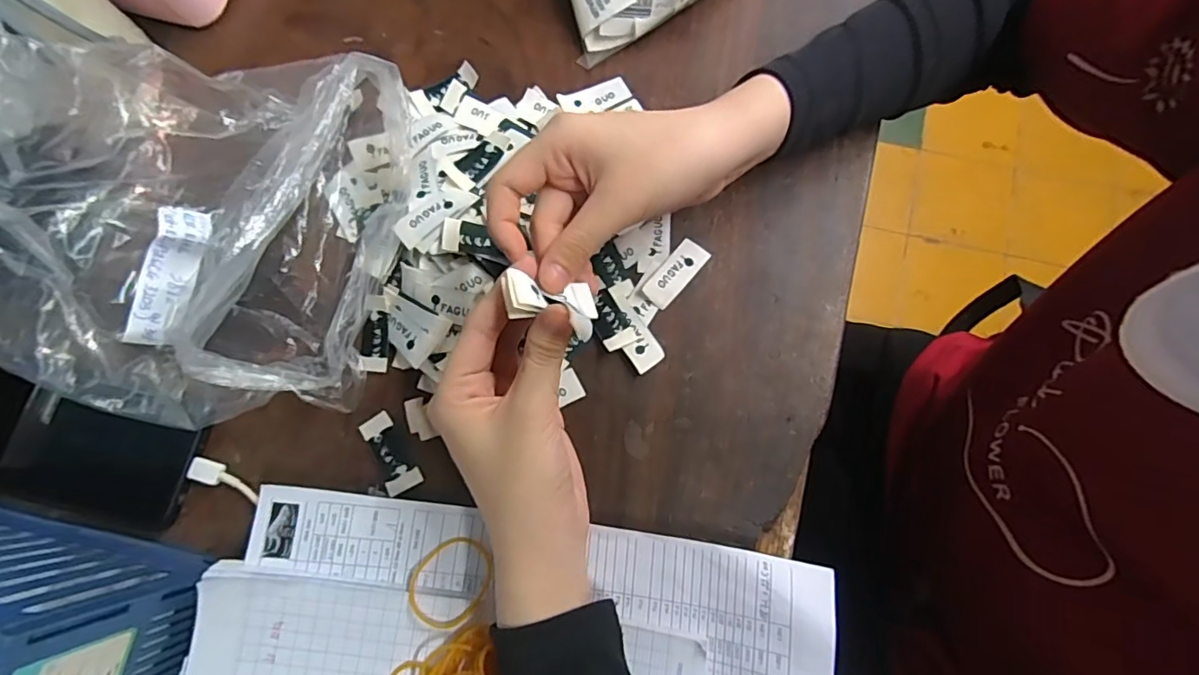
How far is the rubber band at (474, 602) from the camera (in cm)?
28.4
